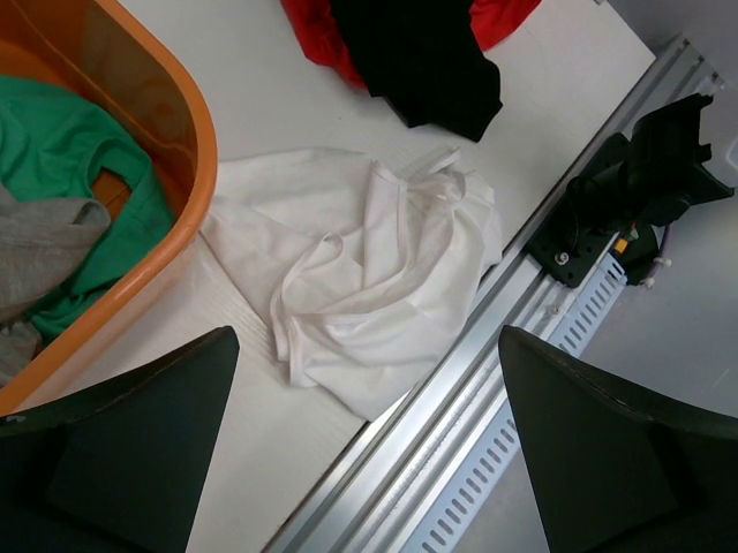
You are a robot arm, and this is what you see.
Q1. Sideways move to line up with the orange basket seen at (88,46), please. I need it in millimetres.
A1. 165 mm to the left

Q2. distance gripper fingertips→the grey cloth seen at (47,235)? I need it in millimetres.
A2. 228 mm

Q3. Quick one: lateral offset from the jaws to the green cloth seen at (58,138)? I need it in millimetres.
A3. 218 mm to the left

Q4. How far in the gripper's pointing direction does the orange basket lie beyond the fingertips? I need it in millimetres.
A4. 192 mm

